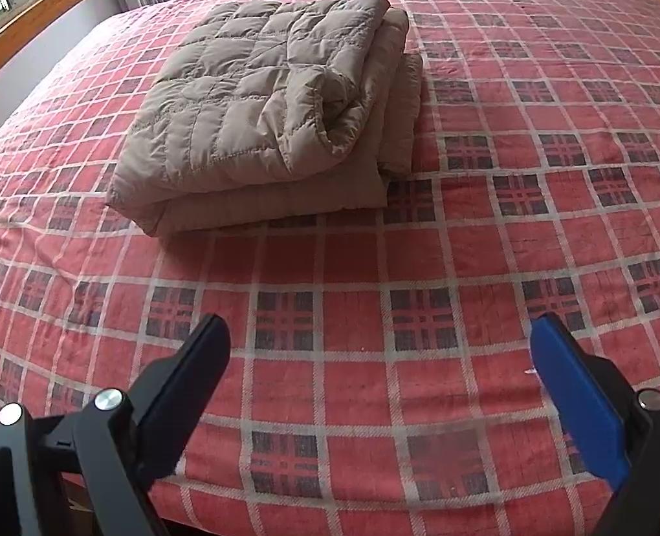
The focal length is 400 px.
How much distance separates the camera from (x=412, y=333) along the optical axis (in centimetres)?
24.9

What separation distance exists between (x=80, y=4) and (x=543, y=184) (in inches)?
83.22

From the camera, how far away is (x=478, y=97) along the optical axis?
0.366 meters

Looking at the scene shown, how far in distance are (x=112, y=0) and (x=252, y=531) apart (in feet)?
7.623

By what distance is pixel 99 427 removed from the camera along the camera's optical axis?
6.9cm

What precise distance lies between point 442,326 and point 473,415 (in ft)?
0.205

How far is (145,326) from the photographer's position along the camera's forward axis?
0.284 metres

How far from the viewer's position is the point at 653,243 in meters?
0.242

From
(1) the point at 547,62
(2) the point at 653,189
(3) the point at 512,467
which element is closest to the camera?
(3) the point at 512,467

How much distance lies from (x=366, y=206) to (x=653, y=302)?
0.755ft

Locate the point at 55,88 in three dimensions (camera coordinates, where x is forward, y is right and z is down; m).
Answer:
(0.628, -0.599, -0.342)

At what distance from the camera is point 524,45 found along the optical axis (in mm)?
421

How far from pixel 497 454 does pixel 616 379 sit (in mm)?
150

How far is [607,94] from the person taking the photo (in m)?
0.345

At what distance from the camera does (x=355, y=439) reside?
0.721 ft

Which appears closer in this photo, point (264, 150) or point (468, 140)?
point (264, 150)

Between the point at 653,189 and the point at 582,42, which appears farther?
the point at 582,42

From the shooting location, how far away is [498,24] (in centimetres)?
46.1

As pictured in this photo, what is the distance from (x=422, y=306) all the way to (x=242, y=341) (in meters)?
0.123

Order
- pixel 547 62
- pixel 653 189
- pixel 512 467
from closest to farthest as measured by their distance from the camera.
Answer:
pixel 512 467
pixel 653 189
pixel 547 62

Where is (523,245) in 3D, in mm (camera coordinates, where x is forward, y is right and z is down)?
(265, 140, -14)

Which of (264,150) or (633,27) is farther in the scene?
(633,27)

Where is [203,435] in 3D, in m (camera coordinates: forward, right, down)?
(0.233, -0.083, 0.109)
